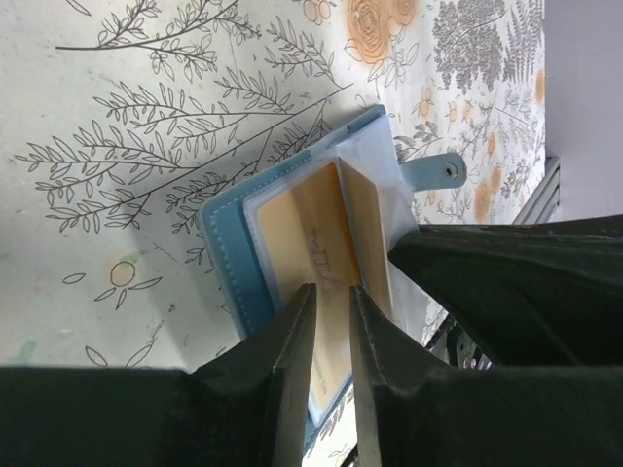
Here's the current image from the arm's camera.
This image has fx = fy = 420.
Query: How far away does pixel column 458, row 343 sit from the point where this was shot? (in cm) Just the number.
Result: 35.1
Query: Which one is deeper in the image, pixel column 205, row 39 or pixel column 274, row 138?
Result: pixel column 274, row 138
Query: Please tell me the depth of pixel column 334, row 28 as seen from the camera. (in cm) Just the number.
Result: 20.6
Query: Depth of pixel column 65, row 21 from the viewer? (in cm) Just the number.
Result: 12.3
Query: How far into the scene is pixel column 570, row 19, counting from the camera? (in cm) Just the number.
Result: 49.0
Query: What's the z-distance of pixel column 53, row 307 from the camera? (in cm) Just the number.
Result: 12.8
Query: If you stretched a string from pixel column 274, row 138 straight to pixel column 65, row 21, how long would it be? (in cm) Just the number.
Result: 8.4
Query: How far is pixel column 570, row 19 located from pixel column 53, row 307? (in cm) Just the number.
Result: 60.6
